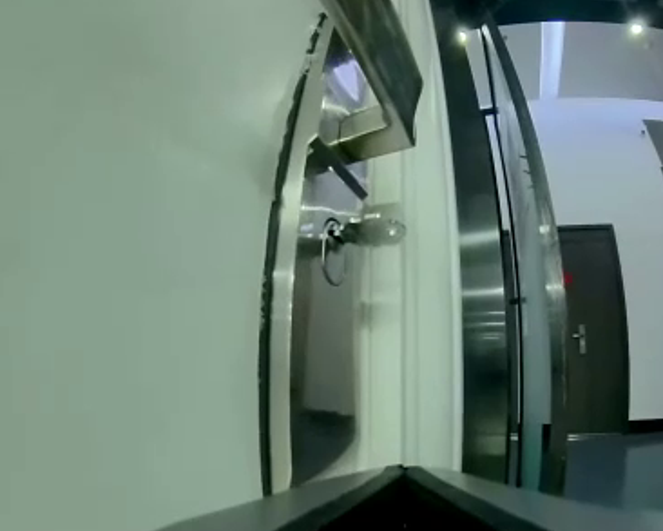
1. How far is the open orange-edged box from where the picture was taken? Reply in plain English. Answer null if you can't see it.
null
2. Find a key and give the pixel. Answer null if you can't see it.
column 361, row 231
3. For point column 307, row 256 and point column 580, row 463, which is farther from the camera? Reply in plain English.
From the camera's viewpoint, the farther of point column 307, row 256 and point column 580, row 463 is point column 580, row 463.
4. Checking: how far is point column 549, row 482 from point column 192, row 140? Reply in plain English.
Going straight from point column 549, row 482 to point column 192, row 140 covers 61.3 centimeters.
